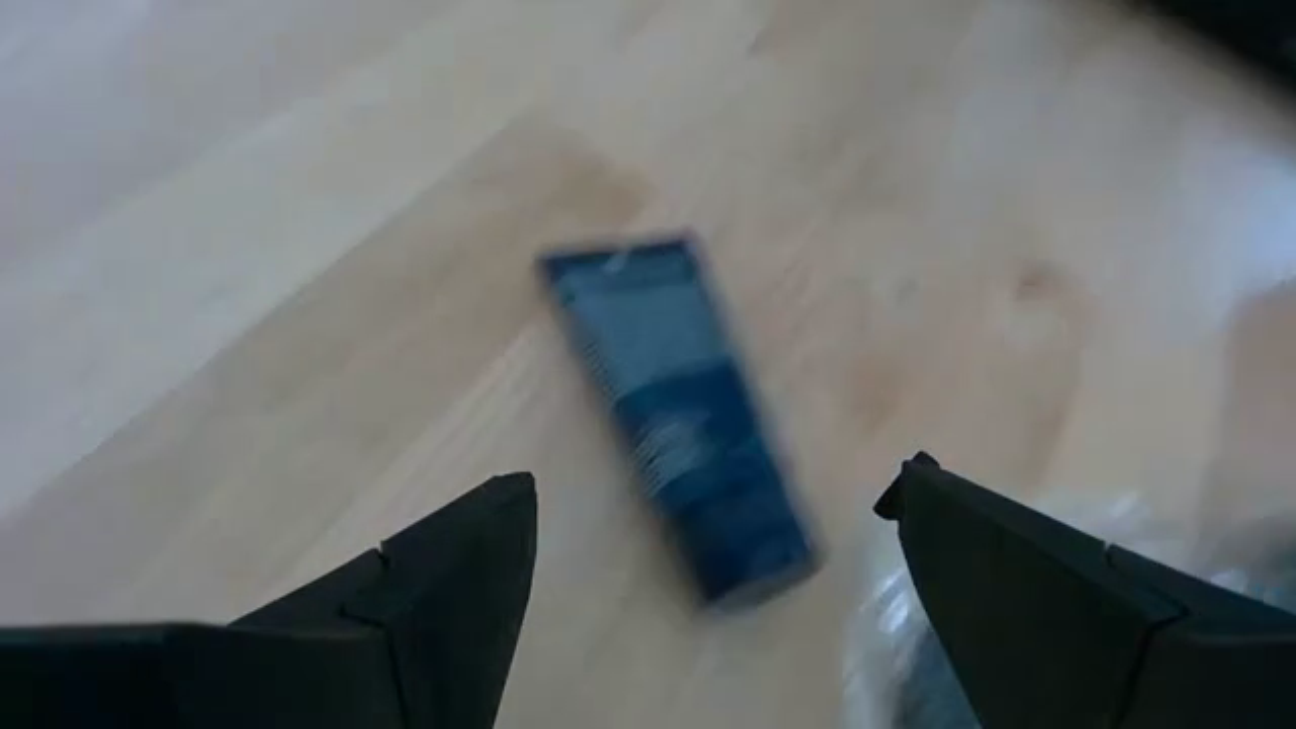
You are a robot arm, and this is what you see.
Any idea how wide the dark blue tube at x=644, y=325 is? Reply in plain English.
The dark blue tube at x=644, y=325 is approximately 3.0 cm in width.
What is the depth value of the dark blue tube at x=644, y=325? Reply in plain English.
Relative to the camera, the dark blue tube at x=644, y=325 sits at a depth of 16.0 cm.
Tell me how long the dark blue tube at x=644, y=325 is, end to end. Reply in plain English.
The true length of the dark blue tube at x=644, y=325, not its pixel size, is 9.5 cm.
